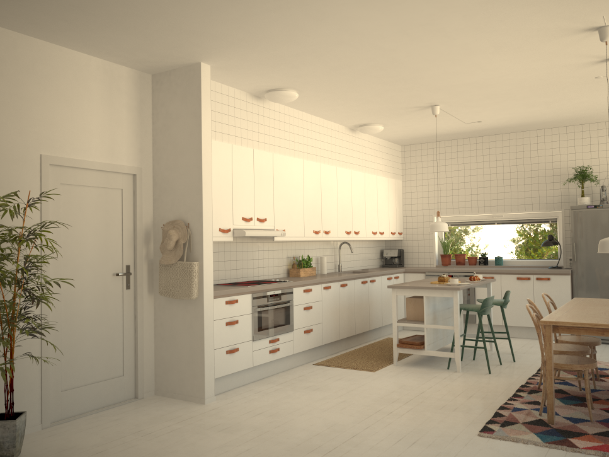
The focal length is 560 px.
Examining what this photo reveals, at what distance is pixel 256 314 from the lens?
212 inches

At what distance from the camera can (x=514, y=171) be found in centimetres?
812

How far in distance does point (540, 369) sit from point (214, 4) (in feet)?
15.2

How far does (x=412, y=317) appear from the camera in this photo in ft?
19.9

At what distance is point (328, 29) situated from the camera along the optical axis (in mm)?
4107

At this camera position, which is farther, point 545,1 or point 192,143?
point 192,143

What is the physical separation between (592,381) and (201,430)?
3382 millimetres

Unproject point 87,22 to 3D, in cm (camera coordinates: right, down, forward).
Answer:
(-151, -144, 389)

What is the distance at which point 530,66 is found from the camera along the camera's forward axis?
16.6ft

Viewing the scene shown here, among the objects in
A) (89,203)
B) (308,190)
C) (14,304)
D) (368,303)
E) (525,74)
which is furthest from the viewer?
(368,303)

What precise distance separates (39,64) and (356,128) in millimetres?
4422

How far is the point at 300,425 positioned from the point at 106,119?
9.59ft

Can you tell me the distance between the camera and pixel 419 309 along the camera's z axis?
6034 mm

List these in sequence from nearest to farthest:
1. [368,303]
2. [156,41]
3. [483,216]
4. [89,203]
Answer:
[156,41]
[89,203]
[368,303]
[483,216]

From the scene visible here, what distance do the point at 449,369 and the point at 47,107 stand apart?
4480 millimetres

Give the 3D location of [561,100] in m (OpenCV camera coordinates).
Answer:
(2.91, -1.45, 6.32)

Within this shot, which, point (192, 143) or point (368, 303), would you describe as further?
point (368, 303)

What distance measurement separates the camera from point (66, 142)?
4354 mm

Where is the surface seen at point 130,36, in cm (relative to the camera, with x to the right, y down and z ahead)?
(-130, -143, 416)

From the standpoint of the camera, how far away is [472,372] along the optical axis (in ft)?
18.6

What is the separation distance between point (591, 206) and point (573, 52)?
9.96 feet

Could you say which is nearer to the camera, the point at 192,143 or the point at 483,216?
the point at 192,143

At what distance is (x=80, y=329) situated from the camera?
14.6 ft
